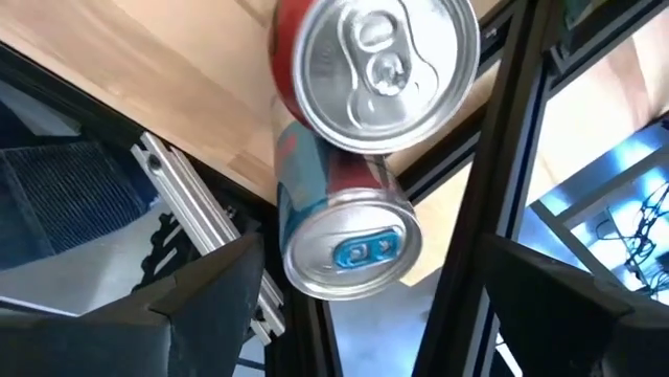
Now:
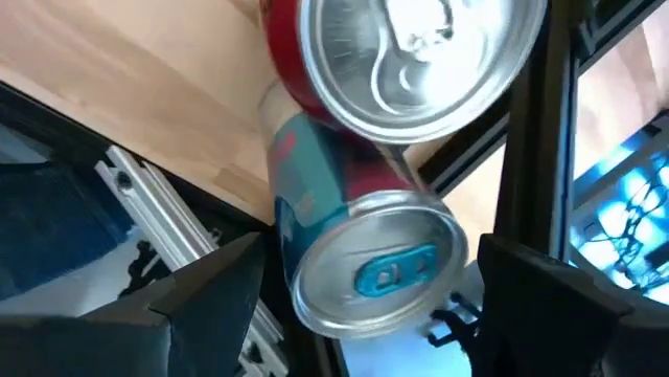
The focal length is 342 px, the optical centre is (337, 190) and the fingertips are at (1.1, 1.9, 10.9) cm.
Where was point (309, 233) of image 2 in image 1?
[299, 215]
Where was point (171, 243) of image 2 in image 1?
[192, 217]
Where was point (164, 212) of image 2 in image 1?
[187, 191]
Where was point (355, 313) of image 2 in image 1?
[335, 280]
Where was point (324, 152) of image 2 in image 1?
[318, 152]
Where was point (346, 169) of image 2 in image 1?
[331, 168]
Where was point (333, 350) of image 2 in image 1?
[323, 310]
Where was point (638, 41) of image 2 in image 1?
[628, 55]
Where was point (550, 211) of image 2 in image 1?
[497, 218]
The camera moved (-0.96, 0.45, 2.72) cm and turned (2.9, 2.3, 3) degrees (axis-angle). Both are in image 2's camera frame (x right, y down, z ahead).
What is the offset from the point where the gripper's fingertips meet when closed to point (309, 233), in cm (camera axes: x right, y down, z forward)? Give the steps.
In image 1: (299, 215)
Lens distortion: small
Corrected for the turn = (299, 215) rotated by (-2.9, -2.3, -3) degrees = (287, 235)
Shift in x = 287 - 309 = -22 px
Pixels from centre = 287 - 337 = -50 px
Depth = (focal length · move right - pixels from centre · move ahead) / shift = (342 · (-0.96) - (-50) · 2.72) / (-22) = (-328.32 - (-136)) / (-22) = -192.32 / (-22) = 8.7 cm
Right of the camera = (x - centre x) · depth / focal length = (309 - 337) · 8.7 / 342 = -0.7 cm
Down from the camera = (y - centre y) · depth / focal length = (233 - 190) · 8.7 / 342 = 1.1 cm
Offset = (right, down, depth) - fingertips = (-0.7, 1.1, 8.7) - (1.1, 1.9, 10.9) = (-1.8, -0.8, -2.2) cm
Would closing now pinch that exact spot? maybe
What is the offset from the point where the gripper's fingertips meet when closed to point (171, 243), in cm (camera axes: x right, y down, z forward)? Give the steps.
In image 1: (192, 217)
Lens distortion: small
Corrected for the turn = (192, 217) rotated by (-2.9, -2.3, -3) degrees = (177, 243)
Shift in x = 177 - 171 = 6 px, too small to triangulate
Estimated depth ≈ 17.8 cm
Right of the camera = (x - centre x) · depth / focal length = (171 - 337) · 17.8 / 342 = -8.6 cm
Down from the camera = (y - centre y) · depth / focal length = (243 - 190) · 17.8 / 342 = 2.8 cm
Offset = (right, down, depth) - fingertips = (-8.6, 2.8, 17.8) - (1.1, 1.9, 10.9) = (-9.7, 0.9, 6.9) cm
Would closing now pinch that exact spot? no
